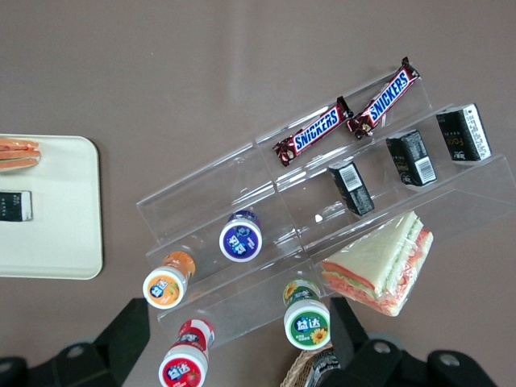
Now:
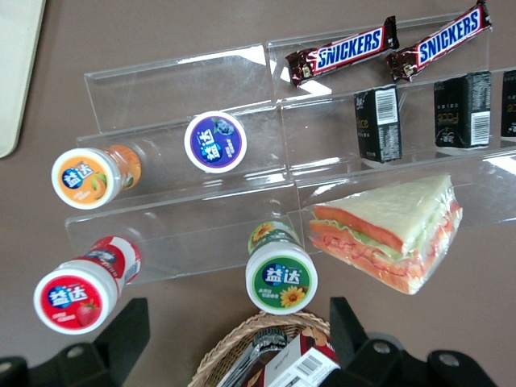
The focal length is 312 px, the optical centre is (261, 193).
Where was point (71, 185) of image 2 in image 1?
[157, 295]
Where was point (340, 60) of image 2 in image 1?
[312, 139]
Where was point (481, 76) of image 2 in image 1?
[412, 135]
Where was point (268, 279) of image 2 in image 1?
[299, 328]
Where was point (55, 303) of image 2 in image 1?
[172, 377]
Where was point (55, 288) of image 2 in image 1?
[169, 368]
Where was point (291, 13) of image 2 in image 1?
[266, 112]
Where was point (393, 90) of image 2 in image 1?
[351, 166]
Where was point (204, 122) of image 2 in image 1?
[229, 231]
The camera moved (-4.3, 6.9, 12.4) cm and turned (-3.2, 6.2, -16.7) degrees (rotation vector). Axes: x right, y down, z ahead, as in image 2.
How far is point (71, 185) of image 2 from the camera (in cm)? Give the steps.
Same point in image 1: (157, 295)
Lens distortion: small
Corrected for the turn = (157, 295) rotated by (3.2, -6.2, 16.7) degrees = (96, 241)
Parallax in y = 241 - 185 = 56 px
Pixels from centre = 241 - 193 = 48 px
Depth = (focal length * move down - pixels from centre * move ahead) / parallax = (312 * 6.9 - 48 * 12.4) / 56 = (2152.8 - 595.2) / 56 = 1557.6 / 56 = 27.8 cm
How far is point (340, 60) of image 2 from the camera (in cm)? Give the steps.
Same point in image 1: (312, 139)
Lens distortion: small
Corrected for the turn = (312, 139) rotated by (3.2, -6.2, 16.7) degrees = (294, 134)
Parallax in y = 134 - 60 = 74 px
Pixels from centre = 134 - 193 = -59 px
Depth = (focal length * move down - pixels from centre * move ahead) / parallax = (312 * 6.9 - (-59) * 12.4) / 74 = (2152.8 - (-731.6)) / 74 = 2884.4 / 74 = 39.0 cm
